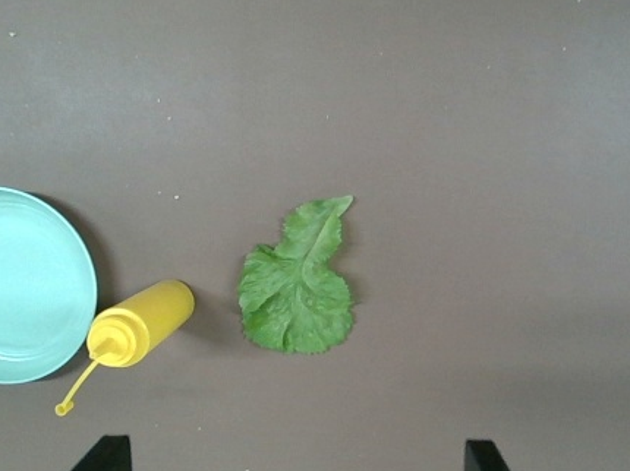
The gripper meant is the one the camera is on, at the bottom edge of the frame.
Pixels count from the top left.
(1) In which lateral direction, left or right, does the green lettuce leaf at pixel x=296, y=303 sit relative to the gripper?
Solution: left
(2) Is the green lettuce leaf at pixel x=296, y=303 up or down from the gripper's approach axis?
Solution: down
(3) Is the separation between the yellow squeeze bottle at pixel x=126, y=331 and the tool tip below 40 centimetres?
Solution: yes
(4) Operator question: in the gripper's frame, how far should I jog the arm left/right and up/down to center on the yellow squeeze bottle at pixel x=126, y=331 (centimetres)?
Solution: left by 14.7 / down by 3.4
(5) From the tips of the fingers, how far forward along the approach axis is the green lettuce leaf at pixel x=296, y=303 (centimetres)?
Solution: 39.4
